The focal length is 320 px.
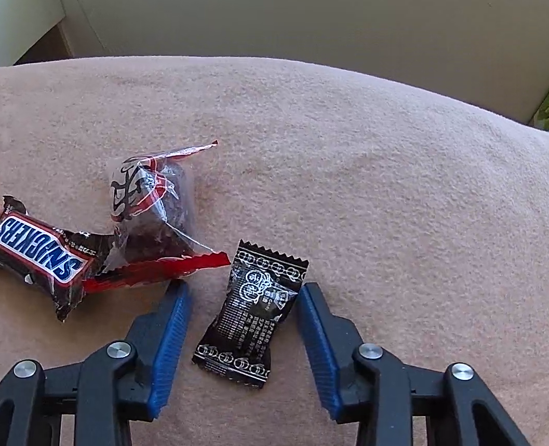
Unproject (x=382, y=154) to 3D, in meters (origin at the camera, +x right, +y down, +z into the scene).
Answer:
(0.059, -0.036, 0.164)

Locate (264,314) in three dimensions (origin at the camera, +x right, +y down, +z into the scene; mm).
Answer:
(-3, 33, 110)

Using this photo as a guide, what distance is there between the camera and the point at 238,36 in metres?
0.560

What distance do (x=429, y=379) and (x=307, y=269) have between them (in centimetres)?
7.0

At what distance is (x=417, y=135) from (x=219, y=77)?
130 mm

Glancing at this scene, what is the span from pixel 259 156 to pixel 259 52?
53.7 cm

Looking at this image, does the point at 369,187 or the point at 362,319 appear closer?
the point at 362,319

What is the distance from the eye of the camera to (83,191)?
5.65 inches

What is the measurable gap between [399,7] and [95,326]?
0.644 m

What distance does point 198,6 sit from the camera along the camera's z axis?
50.3 cm

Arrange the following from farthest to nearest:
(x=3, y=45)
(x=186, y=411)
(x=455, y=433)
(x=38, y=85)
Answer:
(x=3, y=45) → (x=38, y=85) → (x=186, y=411) → (x=455, y=433)

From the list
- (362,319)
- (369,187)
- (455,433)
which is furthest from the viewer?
(369,187)

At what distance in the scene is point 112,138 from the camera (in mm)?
161

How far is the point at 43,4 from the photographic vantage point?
0.435 metres

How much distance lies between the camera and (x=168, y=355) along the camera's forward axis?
0.260 ft

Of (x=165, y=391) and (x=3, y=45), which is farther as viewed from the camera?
(x=3, y=45)

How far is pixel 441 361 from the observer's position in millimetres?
114

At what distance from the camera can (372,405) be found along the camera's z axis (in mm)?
62

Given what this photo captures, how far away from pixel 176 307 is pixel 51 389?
0.048 metres

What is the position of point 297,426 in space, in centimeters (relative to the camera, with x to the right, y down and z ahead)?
(1.0, 7.5, 10.0)

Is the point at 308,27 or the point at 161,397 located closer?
the point at 161,397

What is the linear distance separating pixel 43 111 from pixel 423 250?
9.82 inches

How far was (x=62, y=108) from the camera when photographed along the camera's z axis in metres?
0.173
